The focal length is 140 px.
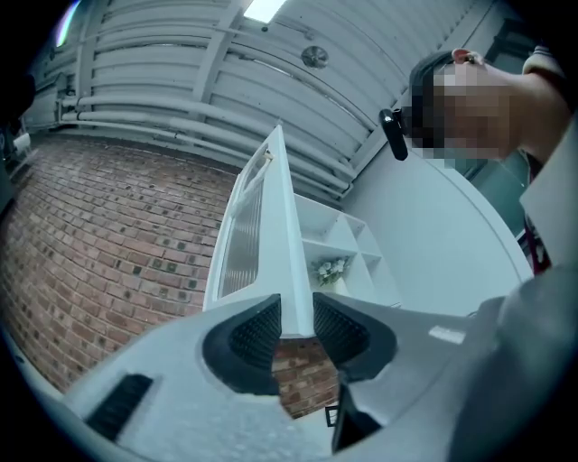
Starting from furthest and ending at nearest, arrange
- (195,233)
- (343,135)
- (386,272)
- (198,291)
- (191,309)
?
(343,135) > (386,272) > (195,233) > (198,291) > (191,309)

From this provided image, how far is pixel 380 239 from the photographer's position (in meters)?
1.212

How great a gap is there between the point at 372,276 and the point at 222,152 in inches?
63.75

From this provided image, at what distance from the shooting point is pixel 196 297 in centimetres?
48.2

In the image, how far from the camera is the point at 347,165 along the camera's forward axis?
148.7 centimetres

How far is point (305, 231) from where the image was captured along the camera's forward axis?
0.969m

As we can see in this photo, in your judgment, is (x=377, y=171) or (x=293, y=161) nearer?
(x=293, y=161)

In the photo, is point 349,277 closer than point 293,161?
Yes

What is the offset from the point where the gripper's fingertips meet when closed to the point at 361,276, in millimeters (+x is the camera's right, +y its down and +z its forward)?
(367, 203, 553)

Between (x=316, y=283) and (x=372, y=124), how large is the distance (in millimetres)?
1840

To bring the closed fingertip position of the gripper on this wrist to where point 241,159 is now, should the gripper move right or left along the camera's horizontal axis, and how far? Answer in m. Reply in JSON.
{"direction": "left", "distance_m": 0.484}

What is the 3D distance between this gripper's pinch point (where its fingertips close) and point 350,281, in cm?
71.5

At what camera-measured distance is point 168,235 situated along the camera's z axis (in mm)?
559

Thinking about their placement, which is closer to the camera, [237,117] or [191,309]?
[191,309]

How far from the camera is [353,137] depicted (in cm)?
139.2

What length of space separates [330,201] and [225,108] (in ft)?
5.314

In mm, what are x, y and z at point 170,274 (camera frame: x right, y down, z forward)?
(-542, 204, 471)

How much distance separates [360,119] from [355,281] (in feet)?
5.588

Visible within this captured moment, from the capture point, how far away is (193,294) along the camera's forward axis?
481 millimetres

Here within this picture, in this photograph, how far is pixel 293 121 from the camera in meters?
1.223

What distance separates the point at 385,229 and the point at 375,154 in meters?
0.934

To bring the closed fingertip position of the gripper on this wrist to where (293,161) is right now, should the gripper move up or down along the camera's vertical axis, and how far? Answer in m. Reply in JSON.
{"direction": "up", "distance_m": 0.679}

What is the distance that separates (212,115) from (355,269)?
1.486 m

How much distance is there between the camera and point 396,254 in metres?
1.045

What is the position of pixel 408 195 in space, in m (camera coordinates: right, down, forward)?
(1.087, -0.315, 1.019)

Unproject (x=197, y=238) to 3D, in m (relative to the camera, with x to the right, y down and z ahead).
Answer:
(-0.502, 0.051, 0.639)

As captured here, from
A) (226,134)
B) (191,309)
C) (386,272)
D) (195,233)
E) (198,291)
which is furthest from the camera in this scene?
(226,134)
